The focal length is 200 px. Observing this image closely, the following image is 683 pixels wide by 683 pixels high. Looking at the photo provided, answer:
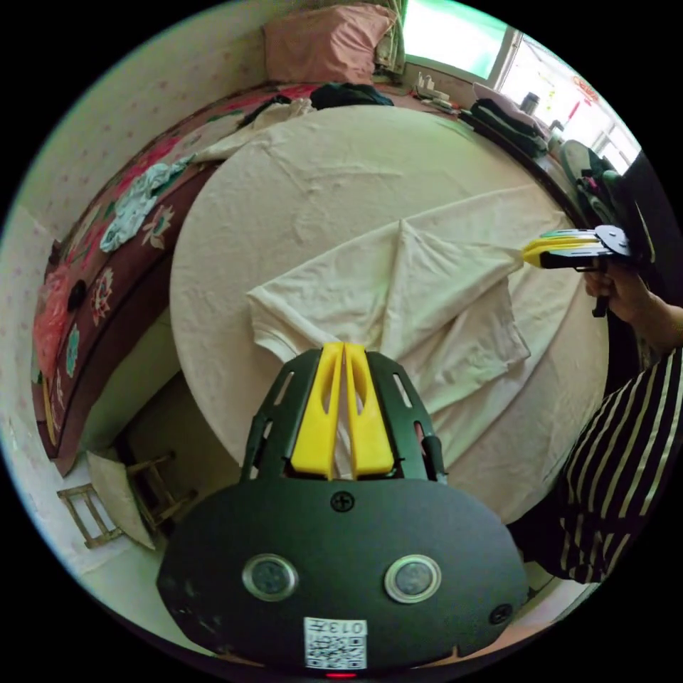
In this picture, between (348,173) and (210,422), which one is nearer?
(210,422)

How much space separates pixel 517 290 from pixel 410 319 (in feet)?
0.595

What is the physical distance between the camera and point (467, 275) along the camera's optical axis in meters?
0.207

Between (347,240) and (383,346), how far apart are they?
0.438 feet

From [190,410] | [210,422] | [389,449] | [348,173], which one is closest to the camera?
[389,449]

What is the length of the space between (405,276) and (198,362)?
0.255 metres

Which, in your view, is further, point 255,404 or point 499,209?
point 499,209

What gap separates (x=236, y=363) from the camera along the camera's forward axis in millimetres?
194

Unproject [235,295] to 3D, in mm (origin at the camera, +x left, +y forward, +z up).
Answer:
(126, 206, 58)

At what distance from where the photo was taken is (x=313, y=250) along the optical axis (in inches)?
8.50

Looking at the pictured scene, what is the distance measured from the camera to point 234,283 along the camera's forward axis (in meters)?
0.209

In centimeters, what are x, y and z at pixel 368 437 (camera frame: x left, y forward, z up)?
(-0.9, 6.9, -3.3)

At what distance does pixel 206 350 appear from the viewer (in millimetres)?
196

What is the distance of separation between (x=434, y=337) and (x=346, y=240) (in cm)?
15.0

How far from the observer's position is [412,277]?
0.213 metres

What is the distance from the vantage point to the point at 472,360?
191 mm

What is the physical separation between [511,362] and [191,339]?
389 millimetres

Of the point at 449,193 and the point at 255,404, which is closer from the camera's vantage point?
the point at 255,404

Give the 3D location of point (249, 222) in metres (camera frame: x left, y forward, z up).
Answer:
(0.131, 0.224, 0.169)

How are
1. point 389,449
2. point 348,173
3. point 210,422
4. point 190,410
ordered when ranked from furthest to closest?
point 190,410
point 348,173
point 210,422
point 389,449

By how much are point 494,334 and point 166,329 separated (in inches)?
30.17

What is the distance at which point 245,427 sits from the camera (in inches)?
7.26

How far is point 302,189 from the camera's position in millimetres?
234
